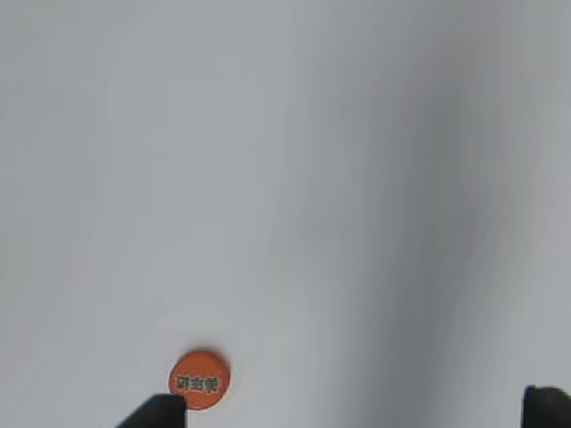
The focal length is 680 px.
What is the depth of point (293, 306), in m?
0.36
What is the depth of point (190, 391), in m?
0.36
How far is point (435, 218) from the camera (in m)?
0.36
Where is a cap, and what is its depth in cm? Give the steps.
Position in the image: (199, 379)
Edge pixels: (179, 357), (223, 398)
Apparent size = √((223 - 179)² + (398 - 357)²) = 60 px
Physical size ≈ 3.1 cm
Depth = focal length × physical size / apparent size = 680 × 3.1 / 60 = 35.1 cm
